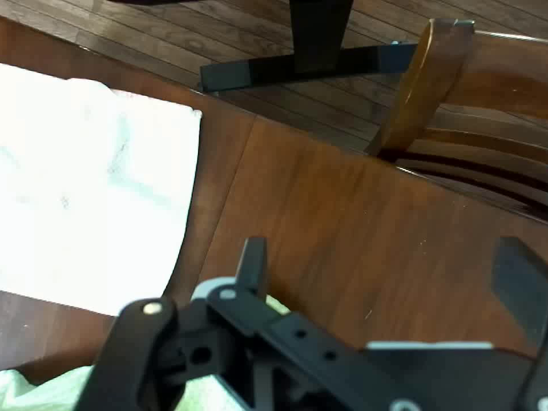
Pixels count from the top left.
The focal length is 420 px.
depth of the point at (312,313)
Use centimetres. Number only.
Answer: 53
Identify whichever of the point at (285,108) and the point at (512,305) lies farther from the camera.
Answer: point at (285,108)
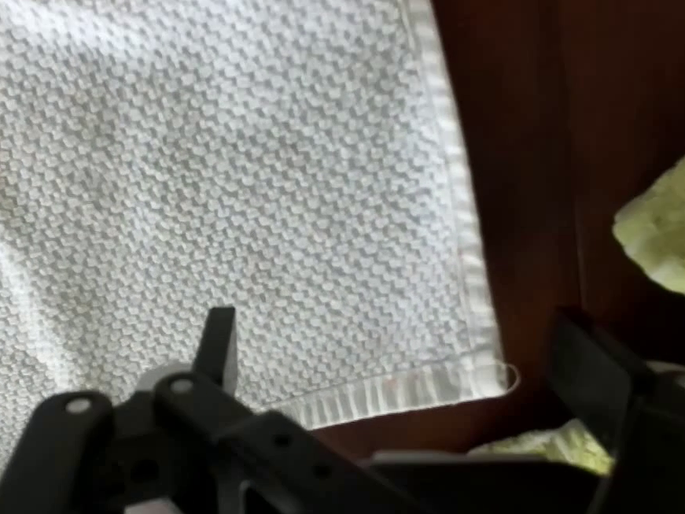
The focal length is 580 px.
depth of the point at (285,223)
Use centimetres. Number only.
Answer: 19
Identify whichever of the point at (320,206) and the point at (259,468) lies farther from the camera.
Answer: point at (320,206)
